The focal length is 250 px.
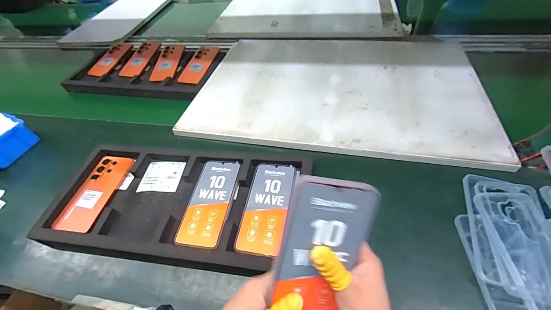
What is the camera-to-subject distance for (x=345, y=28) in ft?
2.821

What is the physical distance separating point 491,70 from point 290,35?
0.609 metres

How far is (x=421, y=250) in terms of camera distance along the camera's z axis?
385 mm

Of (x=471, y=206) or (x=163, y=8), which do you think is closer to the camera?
(x=471, y=206)

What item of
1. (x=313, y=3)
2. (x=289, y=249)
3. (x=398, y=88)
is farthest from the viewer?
(x=313, y=3)

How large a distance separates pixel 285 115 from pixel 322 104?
0.312 feet

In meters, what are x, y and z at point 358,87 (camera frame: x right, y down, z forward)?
(0.206, -0.169, 0.624)

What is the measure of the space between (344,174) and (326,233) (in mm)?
259

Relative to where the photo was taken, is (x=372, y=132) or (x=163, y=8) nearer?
(x=372, y=132)

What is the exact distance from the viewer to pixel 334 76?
662 mm

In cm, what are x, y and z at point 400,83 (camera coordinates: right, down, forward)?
(31.2, -17.8, 62.2)

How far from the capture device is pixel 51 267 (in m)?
0.426

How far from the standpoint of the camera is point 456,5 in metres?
1.074

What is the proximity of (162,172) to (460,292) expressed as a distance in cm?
54.7

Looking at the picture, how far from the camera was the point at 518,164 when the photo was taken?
0.430 meters

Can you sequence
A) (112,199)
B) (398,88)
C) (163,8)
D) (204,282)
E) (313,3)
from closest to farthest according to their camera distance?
(204,282) → (112,199) → (398,88) → (313,3) → (163,8)

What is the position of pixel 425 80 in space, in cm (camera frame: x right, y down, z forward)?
(37.3, -18.5, 62.1)

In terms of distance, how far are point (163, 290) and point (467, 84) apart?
0.756m

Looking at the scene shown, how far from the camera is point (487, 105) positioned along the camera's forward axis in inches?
20.94

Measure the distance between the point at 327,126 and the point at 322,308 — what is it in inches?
14.63

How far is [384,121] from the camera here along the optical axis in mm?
538

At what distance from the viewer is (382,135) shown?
1.681 ft

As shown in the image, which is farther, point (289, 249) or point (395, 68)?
point (395, 68)
